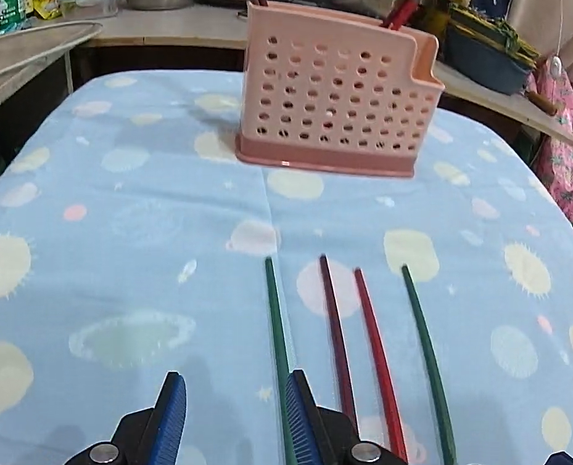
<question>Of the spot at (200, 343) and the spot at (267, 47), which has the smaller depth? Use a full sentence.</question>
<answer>Comparing the spot at (200, 343) with the spot at (267, 47), the nearer to the camera is the spot at (200, 343).</answer>
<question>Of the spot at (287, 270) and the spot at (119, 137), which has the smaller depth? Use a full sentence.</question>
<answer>Comparing the spot at (287, 270) with the spot at (119, 137), the nearer to the camera is the spot at (287, 270).</answer>
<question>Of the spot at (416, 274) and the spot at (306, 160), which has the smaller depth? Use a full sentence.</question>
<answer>Comparing the spot at (416, 274) with the spot at (306, 160), the nearer to the camera is the spot at (416, 274).</answer>
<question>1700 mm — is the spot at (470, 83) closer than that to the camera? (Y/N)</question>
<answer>Y.</answer>
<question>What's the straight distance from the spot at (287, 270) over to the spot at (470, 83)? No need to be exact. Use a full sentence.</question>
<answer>The 3D distance between the spot at (287, 270) and the spot at (470, 83) comes to 715 mm.</answer>
